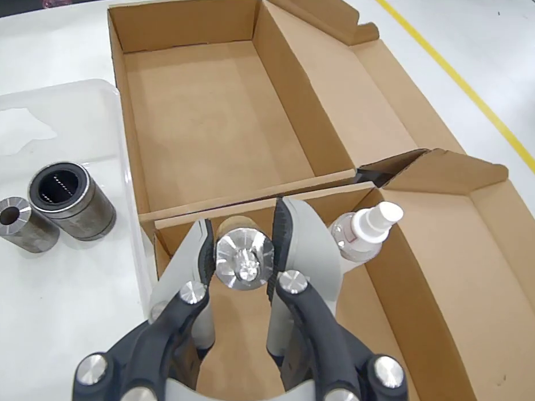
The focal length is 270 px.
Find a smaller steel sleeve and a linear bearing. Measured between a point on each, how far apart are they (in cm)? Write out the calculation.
Smaller steel sleeve: pixel (22, 226), depth: about 23.1 cm
Linear bearing: pixel (72, 208), depth: about 22.5 cm
Offset in the image plane: about 5.4 cm
Depth offset = 23.1 - 22.5 = 0.6 cm
Straight-line distance = sqrt(offset in the image plane^2 + depth offset^2) = sqrt(5.4^2 + 0.6^2) = 5.4 cm
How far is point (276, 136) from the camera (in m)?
0.360
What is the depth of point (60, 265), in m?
0.269
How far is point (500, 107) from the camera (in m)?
1.525
